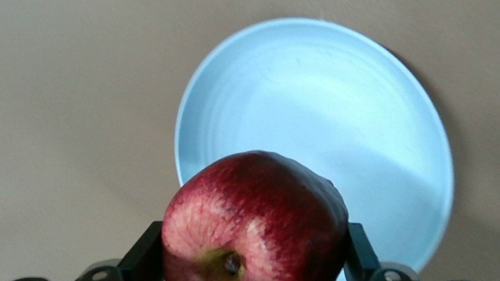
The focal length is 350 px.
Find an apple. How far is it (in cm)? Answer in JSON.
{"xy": [254, 229], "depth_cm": 11.4}
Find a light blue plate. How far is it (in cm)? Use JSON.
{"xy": [304, 89], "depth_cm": 24.2}
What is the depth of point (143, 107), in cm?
32.0
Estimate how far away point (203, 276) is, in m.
0.12
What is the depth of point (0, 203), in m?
0.46
